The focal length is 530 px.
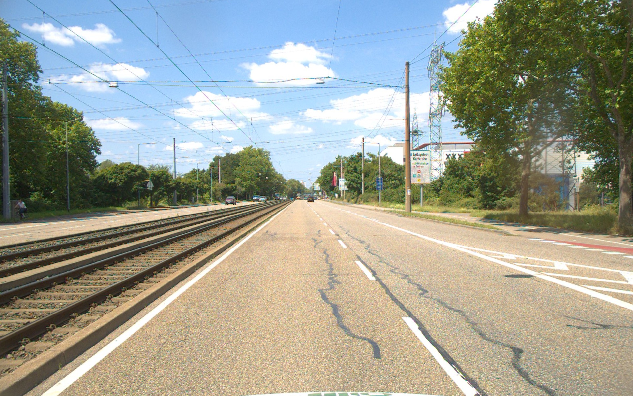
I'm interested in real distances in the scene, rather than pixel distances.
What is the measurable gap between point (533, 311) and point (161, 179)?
3036 inches

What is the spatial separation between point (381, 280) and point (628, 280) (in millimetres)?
4551

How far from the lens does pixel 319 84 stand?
35393mm

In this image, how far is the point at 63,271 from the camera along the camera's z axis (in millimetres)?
11728

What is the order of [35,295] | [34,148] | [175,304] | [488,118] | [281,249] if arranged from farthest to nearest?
[34,148], [488,118], [281,249], [35,295], [175,304]

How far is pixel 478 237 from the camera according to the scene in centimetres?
1972

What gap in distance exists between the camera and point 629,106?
2176cm

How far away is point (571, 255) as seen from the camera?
1395cm

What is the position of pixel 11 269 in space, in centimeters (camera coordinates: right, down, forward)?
(-747, 171, 1283)

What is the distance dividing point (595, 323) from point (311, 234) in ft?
48.7

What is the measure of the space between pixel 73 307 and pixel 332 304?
407cm

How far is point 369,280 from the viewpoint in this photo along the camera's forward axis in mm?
9720

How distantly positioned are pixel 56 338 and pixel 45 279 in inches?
198

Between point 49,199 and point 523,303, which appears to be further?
point 49,199

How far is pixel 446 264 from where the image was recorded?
40.2ft

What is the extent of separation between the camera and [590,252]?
14737 millimetres

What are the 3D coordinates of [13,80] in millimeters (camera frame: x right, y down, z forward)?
(-26003, -9175, 44890)

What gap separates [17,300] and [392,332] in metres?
6.24

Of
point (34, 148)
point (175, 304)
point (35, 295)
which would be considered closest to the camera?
point (175, 304)

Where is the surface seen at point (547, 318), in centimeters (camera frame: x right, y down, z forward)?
(289, 151, 681)

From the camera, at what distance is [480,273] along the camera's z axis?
1065 cm

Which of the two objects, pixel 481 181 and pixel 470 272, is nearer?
pixel 470 272

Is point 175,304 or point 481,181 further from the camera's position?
point 481,181
